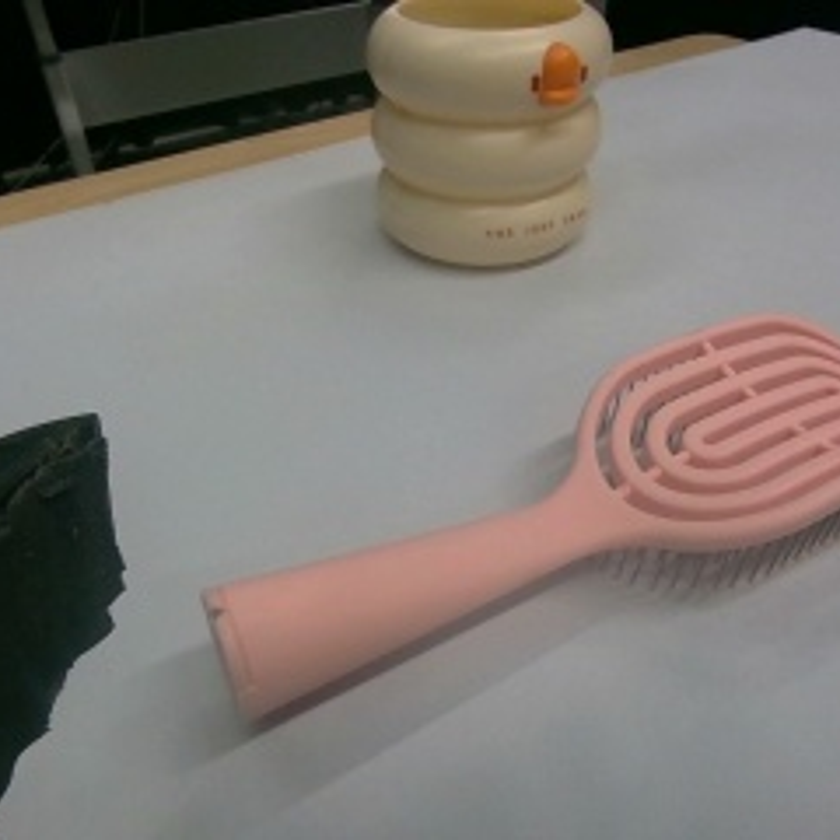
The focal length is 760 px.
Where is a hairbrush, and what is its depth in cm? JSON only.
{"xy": [740, 421], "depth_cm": 21.6}
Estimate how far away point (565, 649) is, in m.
0.197
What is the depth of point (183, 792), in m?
0.171
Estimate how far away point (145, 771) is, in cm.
17.4
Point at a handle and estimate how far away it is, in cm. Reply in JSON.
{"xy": [316, 621], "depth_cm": 16.9}
